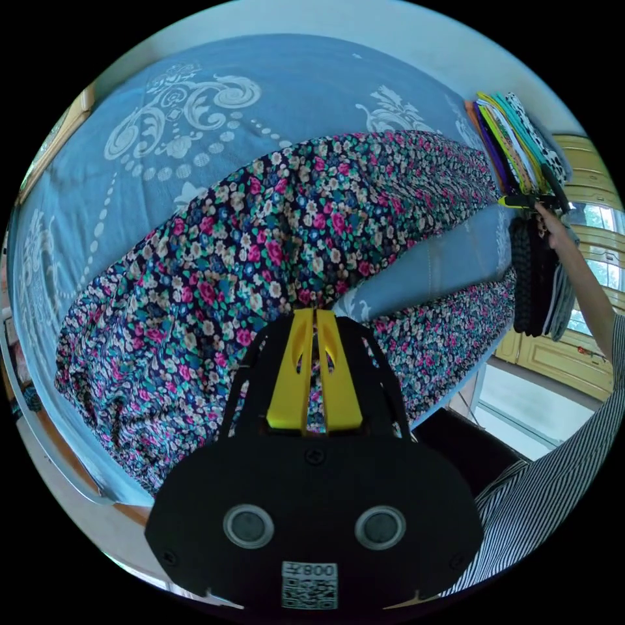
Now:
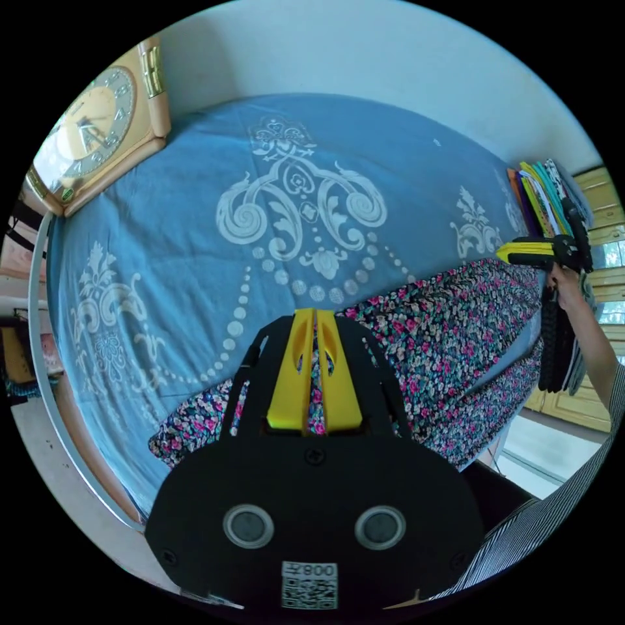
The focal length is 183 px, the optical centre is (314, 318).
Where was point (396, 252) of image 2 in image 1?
[265, 123]
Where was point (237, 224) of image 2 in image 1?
[116, 145]
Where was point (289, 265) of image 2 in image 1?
[145, 159]
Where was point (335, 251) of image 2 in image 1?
[191, 134]
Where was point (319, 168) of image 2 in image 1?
[196, 82]
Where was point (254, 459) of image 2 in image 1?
on the gripper
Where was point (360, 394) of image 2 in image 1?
on the gripper
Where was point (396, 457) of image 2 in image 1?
on the gripper
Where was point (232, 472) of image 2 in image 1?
on the gripper
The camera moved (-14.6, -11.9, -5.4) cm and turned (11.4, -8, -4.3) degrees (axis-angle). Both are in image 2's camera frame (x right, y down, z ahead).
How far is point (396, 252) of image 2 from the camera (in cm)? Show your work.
In image 1: (265, 123)
Lens distortion: too large to triangulate
Depth by eye ≈ 25.5 cm
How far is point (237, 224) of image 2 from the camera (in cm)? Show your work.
In image 1: (116, 145)
Lens distortion: too large to triangulate
Depth by eye ≈ 21.9 cm
